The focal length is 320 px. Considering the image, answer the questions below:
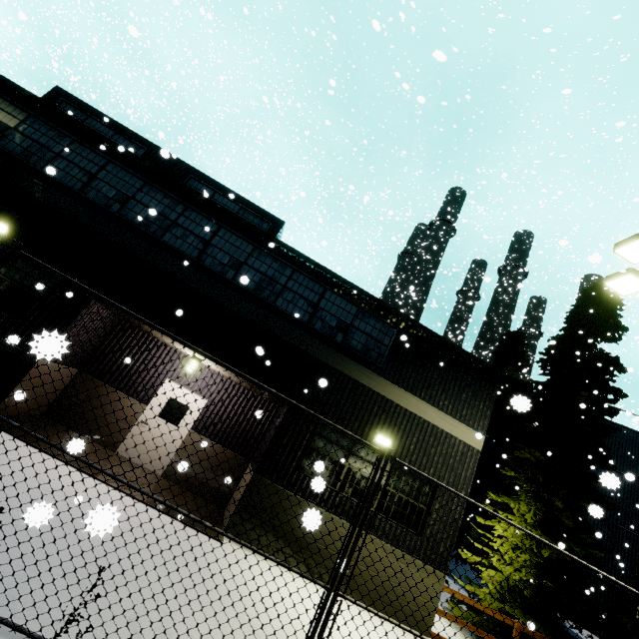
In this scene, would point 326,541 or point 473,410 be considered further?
point 473,410

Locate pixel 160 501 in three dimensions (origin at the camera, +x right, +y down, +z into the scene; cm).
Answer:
(-173, 197, 346)

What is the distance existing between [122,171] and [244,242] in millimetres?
4278

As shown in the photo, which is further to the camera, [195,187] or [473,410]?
[195,187]

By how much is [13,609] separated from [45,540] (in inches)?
54.3

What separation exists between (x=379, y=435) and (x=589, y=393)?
54.1ft

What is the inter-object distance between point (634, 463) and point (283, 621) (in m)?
25.8

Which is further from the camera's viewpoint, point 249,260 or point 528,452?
point 528,452

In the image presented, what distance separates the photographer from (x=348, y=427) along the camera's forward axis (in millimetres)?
9211

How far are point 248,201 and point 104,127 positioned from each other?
6.64m

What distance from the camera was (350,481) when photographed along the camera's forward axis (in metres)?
8.95

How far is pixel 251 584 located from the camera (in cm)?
620

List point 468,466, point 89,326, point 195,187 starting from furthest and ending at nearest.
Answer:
point 195,187
point 468,466
point 89,326

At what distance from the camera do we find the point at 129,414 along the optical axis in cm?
975

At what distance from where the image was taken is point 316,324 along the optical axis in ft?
32.8

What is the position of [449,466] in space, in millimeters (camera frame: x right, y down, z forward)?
(3912, 4422, 9594)

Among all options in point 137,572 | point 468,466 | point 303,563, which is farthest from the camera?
point 468,466

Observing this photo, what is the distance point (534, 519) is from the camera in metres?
11.4

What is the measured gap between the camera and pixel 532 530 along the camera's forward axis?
431 inches

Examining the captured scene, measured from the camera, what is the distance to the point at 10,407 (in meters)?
7.85

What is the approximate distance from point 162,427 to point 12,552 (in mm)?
6161

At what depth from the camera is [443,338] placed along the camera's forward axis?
417 inches

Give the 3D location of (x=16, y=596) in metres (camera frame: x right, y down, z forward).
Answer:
(-3.17, 2.90, 3.34)
